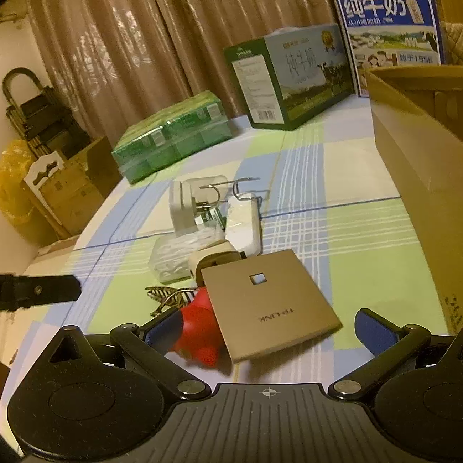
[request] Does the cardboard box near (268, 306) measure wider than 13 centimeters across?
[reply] No.
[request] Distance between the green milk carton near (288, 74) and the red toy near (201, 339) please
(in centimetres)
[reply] About 47.6 centimeters.
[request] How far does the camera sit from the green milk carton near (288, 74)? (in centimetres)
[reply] About 43.3 centimeters.
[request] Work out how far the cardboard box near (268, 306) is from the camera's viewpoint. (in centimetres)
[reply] About 20.1 centimeters.
